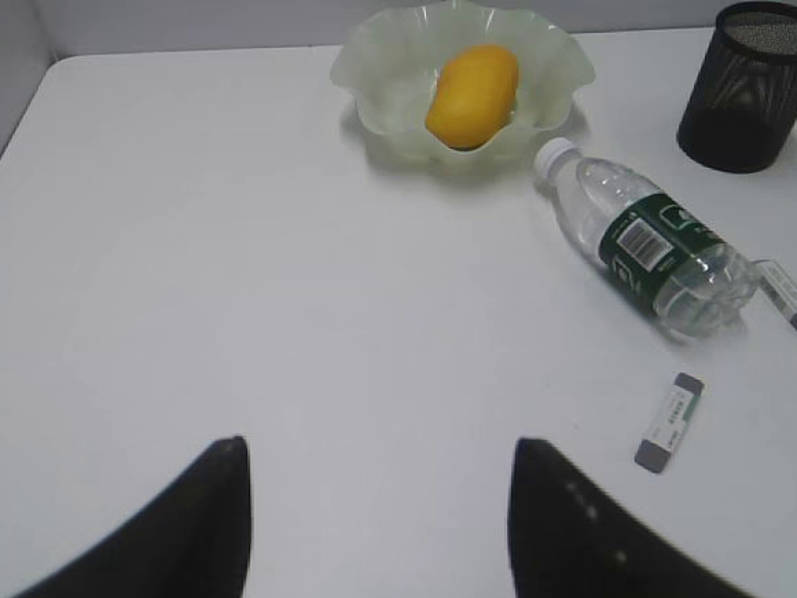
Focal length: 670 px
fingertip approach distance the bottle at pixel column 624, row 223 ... 32.6 cm.
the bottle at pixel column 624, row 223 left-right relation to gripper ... Right.
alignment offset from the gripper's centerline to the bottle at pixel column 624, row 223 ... Right by 16.2 cm; down by 3.1 cm.
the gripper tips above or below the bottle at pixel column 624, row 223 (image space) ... Below.
